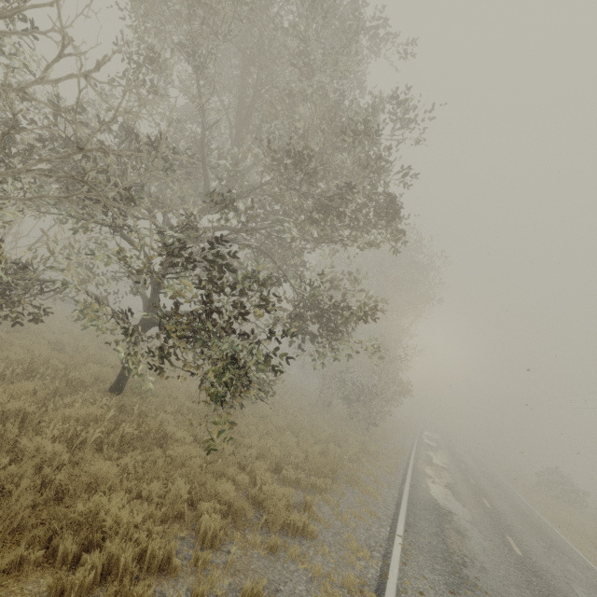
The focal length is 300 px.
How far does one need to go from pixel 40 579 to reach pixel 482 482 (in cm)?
2400

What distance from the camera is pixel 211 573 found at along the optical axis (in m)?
4.66

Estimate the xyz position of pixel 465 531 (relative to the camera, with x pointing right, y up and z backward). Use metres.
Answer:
(5.59, -7.77, -9.96)

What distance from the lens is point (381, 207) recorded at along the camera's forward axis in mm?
8211

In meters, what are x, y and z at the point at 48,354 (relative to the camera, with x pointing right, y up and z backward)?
(-8.76, -1.98, -10.48)

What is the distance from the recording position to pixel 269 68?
10.8m

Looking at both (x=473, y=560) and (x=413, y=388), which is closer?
(x=473, y=560)

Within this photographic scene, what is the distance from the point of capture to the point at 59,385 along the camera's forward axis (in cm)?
840

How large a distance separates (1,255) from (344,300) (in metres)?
8.71

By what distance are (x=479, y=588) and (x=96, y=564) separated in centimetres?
798

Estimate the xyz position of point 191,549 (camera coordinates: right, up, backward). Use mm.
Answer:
(-1783, -4198, -4984)

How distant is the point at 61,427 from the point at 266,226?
7.79m

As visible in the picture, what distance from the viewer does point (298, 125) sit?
26.1 ft

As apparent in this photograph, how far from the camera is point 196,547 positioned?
16.5 feet

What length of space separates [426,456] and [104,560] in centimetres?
2279

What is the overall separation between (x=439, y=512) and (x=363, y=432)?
9.94m

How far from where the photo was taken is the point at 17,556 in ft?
12.1

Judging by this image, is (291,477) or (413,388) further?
(413,388)

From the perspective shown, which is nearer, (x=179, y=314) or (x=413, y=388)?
(x=179, y=314)

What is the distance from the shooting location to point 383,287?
25.6 m

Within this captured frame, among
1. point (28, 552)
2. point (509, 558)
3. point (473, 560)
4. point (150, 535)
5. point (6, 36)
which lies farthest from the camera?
point (509, 558)

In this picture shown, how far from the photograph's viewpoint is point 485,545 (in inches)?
370

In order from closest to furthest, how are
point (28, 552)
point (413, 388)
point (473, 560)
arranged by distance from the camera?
point (28, 552)
point (473, 560)
point (413, 388)
